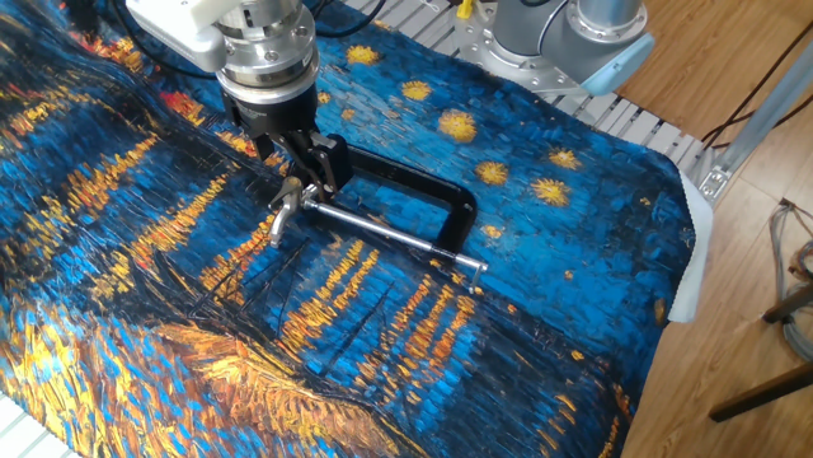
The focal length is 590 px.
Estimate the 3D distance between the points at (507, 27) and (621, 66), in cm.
21.0
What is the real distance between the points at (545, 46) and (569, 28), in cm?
6.4
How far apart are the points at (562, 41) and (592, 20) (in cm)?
7.9
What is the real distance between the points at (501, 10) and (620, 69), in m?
0.23
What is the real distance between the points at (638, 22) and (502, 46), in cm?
25.0
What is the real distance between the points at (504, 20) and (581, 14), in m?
0.16
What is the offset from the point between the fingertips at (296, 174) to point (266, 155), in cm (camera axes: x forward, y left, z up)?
0.9, 3.6, 2.2
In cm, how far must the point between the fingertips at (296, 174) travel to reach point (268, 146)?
4.5
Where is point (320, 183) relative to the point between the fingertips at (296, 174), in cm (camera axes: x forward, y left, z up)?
-5.8, -3.5, -1.4
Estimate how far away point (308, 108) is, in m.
0.52
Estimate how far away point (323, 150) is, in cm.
53.5
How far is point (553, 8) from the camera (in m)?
0.89
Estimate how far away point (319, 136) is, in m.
0.55
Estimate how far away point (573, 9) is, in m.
0.85
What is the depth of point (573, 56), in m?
0.88
